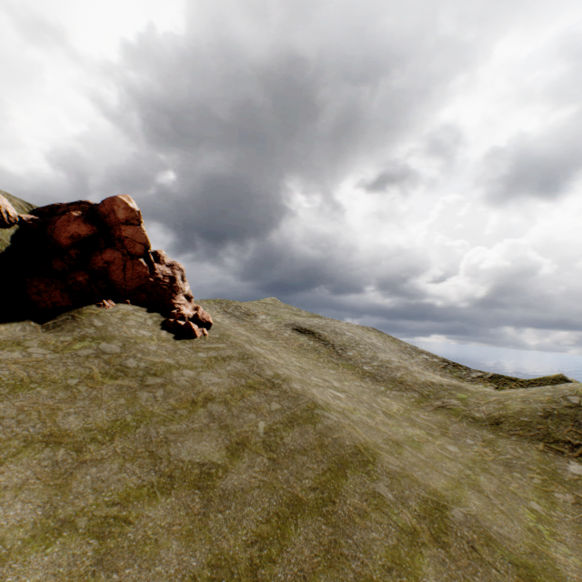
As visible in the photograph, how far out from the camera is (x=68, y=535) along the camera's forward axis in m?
7.69

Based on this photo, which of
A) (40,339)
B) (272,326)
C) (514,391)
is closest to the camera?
(40,339)

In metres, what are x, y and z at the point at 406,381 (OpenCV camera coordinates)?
(12.06, 9.49, 30.52)

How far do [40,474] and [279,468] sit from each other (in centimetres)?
782

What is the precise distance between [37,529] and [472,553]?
13.7 m

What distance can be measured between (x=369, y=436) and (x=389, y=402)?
11.2m

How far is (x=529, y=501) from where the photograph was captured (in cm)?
1494

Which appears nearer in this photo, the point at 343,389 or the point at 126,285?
the point at 126,285

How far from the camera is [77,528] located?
788cm

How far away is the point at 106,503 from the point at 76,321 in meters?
11.9

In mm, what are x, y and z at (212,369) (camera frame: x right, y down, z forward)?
(-4595, 4595, 17000)

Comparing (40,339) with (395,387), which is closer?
(40,339)

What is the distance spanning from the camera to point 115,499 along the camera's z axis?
890cm

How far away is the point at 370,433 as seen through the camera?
15883 mm

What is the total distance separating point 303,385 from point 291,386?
1693 millimetres

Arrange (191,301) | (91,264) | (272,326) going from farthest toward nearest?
1. (272,326)
2. (191,301)
3. (91,264)

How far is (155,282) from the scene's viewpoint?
76.8 feet

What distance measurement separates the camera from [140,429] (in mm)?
11594

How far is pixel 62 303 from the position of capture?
17.9m

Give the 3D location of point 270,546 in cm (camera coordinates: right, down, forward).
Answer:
(-62, 779, 888)

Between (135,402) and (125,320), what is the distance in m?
8.08

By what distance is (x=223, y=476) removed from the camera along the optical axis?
10656 mm

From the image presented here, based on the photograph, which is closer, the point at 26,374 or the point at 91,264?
the point at 26,374
